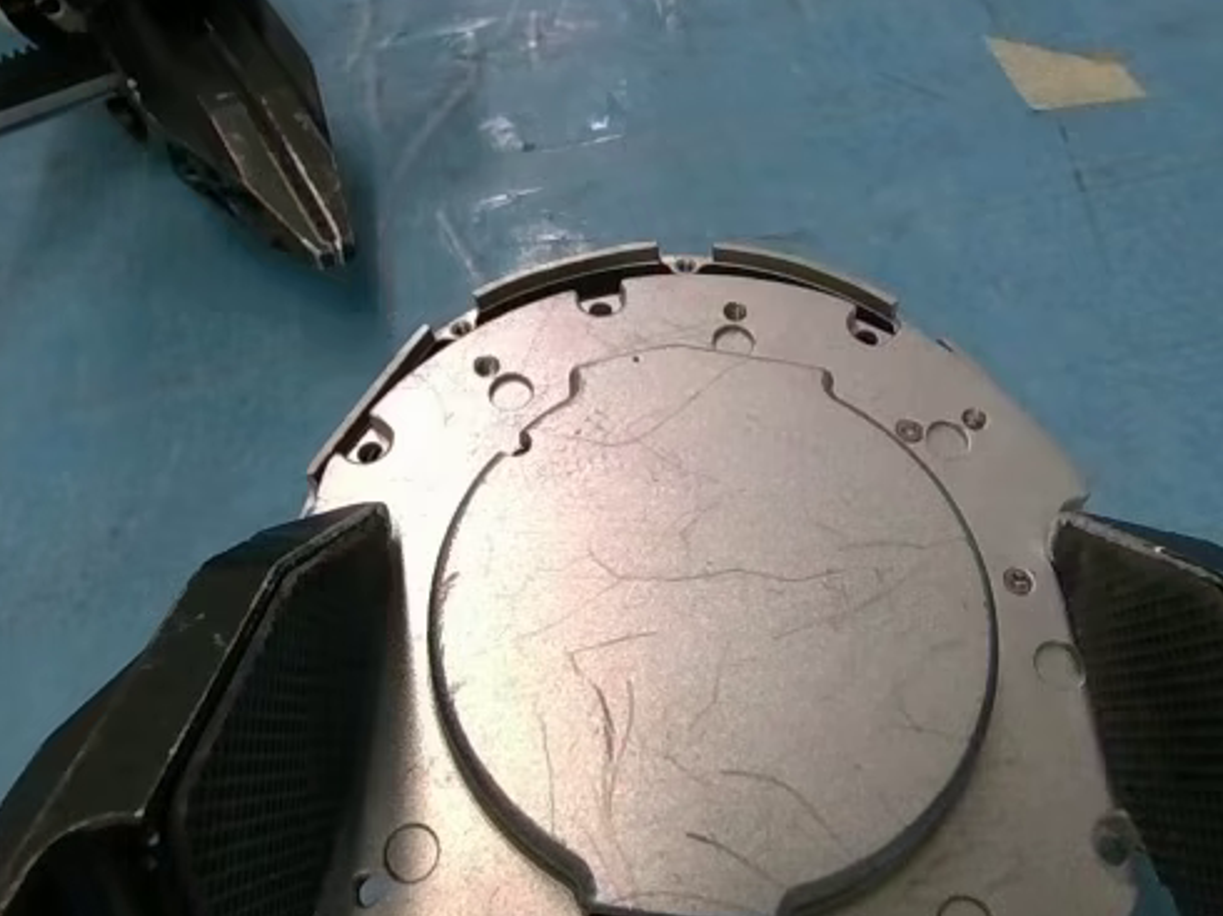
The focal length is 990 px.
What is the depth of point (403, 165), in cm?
21.7
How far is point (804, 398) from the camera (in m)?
0.10
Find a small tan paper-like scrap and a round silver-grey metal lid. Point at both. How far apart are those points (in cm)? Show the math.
Small tan paper-like scrap: at (1057, 81), depth: about 21.1 cm
Round silver-grey metal lid: at (735, 750), depth: about 8.4 cm
Difference across the image: about 13.4 cm
Depth difference = 21.1 - 8.4 = 12.7 cm
Distance = sqrt(difference across the image^2 + depth difference^2) = sqrt(13.4^2 + 12.7^2) = 18.5 cm
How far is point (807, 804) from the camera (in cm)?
8.2
